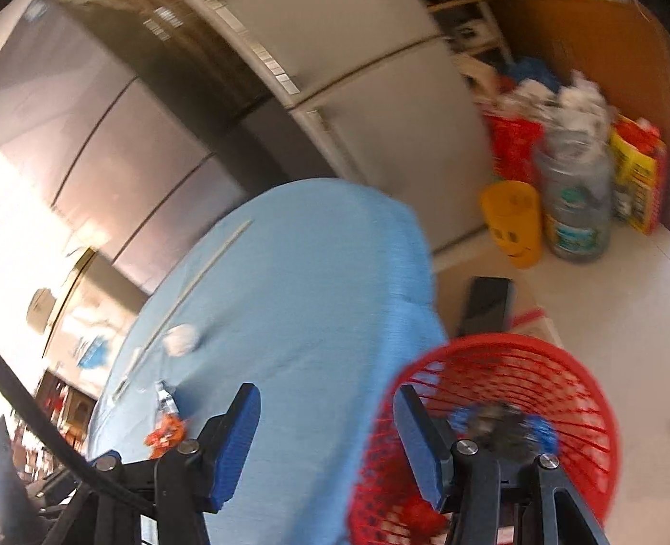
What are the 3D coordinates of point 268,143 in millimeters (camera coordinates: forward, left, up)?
(1336, 320, 646)

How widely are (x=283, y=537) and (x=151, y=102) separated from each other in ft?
3.048

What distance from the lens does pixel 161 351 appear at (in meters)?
0.487

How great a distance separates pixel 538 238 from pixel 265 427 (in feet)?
3.053

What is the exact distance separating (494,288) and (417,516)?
12.77 inches

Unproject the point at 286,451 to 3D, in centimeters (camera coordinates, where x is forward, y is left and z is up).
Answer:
(21.5, 4.0, -15.0)

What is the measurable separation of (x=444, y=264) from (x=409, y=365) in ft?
2.822

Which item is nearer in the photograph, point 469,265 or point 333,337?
point 333,337

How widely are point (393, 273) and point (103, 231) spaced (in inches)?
39.17

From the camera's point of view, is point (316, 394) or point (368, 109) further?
point (368, 109)

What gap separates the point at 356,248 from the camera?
347 mm

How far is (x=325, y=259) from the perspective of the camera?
36.9 centimetres

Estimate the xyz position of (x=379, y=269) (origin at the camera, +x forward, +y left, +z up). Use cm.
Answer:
(30.3, -4.6, 0.3)

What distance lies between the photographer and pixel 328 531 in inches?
6.32

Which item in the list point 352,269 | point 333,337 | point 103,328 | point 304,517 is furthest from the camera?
point 103,328

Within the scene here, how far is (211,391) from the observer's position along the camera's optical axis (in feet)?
1.061

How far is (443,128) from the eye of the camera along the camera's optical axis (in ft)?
2.580

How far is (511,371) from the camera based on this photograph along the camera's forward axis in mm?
238

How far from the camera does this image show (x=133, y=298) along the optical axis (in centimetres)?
111.9

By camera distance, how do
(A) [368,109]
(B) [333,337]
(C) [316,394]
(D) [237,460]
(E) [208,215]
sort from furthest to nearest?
(E) [208,215] → (A) [368,109] → (B) [333,337] → (C) [316,394] → (D) [237,460]

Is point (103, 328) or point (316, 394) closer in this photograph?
point (316, 394)

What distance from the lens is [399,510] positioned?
20.5cm

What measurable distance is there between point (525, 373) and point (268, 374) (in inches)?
10.31
